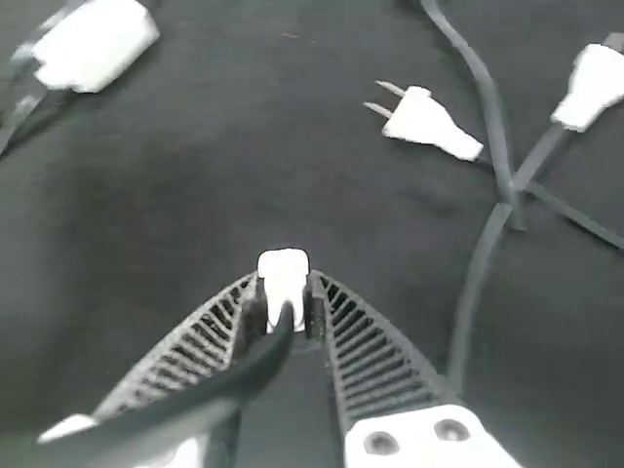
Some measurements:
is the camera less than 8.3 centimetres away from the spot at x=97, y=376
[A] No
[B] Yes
A

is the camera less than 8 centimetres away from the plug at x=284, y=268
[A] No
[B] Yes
A

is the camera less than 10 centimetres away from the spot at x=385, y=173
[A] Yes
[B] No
B

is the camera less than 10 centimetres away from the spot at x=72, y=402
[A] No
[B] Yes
A

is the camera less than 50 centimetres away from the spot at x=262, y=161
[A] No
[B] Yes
B

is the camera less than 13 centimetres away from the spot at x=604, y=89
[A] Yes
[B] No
B

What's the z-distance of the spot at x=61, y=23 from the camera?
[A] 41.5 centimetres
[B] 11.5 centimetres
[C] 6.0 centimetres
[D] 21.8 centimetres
D

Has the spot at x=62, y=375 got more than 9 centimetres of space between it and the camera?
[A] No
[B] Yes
B

